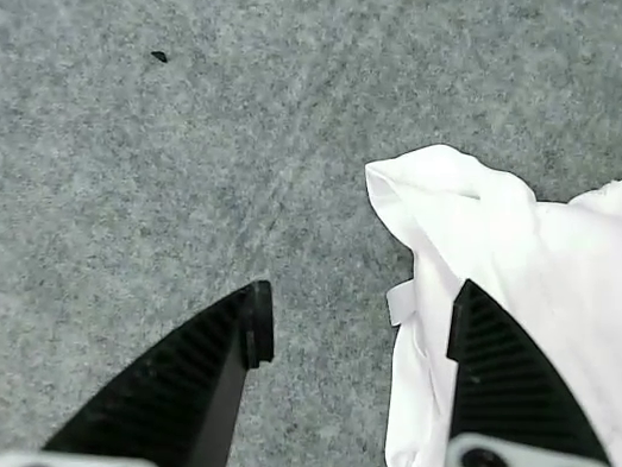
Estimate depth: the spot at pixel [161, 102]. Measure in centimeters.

21.2 centimeters

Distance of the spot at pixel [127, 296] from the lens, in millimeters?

215 millimeters

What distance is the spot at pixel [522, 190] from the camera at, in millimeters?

199 millimeters

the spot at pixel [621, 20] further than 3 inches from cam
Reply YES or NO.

YES

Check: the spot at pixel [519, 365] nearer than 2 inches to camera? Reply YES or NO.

NO

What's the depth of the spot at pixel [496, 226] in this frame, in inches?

7.7 inches

